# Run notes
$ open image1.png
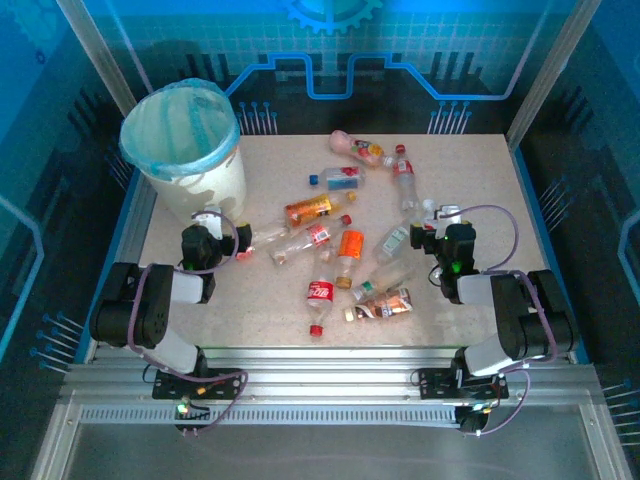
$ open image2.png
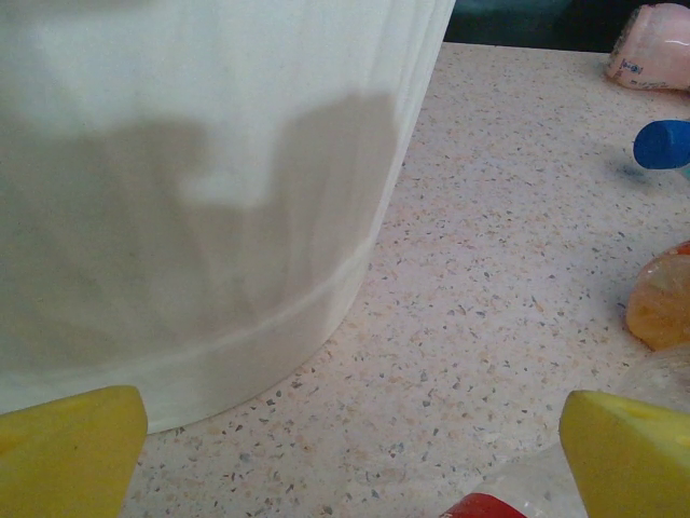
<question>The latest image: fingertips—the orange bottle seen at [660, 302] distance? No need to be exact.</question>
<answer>Close to 165mm.</answer>
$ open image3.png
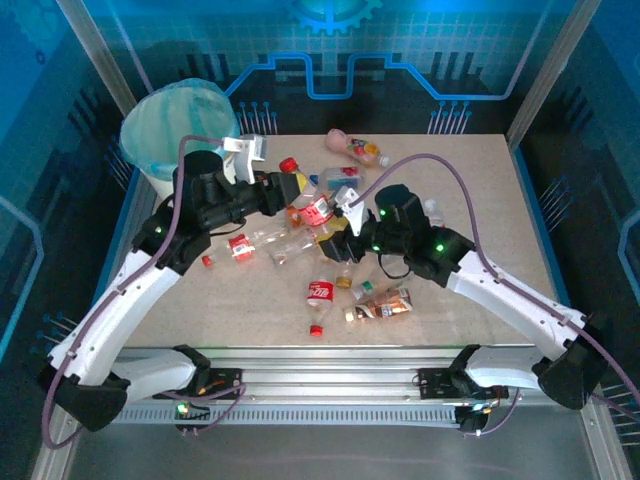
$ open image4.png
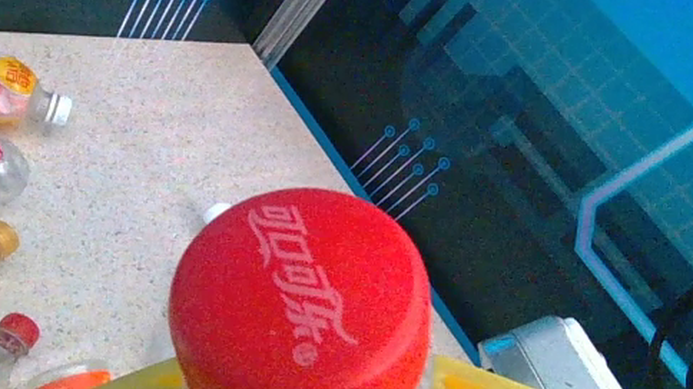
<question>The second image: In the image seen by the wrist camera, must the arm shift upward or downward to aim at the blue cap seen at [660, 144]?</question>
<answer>Up.</answer>
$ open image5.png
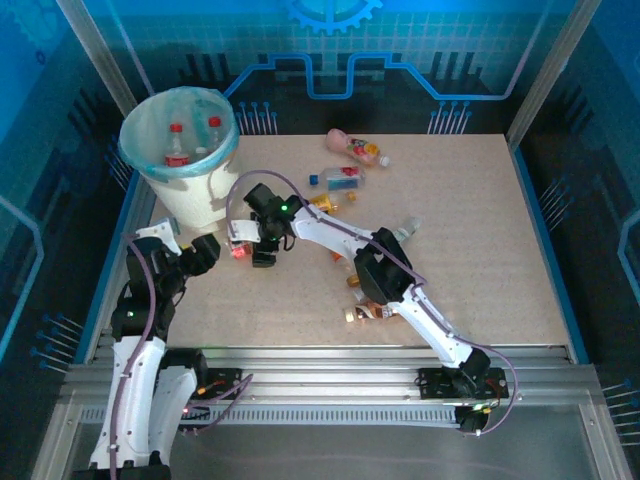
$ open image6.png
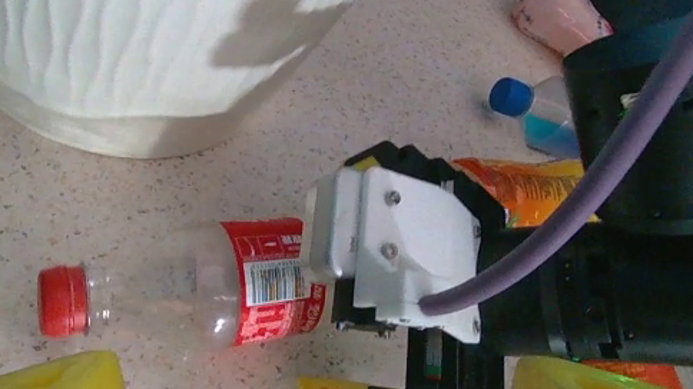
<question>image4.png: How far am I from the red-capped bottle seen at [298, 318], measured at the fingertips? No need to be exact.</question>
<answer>Looks like 39mm.</answer>
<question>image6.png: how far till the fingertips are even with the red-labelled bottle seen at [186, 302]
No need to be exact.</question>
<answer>135mm forward.</answer>
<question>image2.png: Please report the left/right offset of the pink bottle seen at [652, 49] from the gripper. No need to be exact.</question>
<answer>Looks like 251mm to the right.</answer>
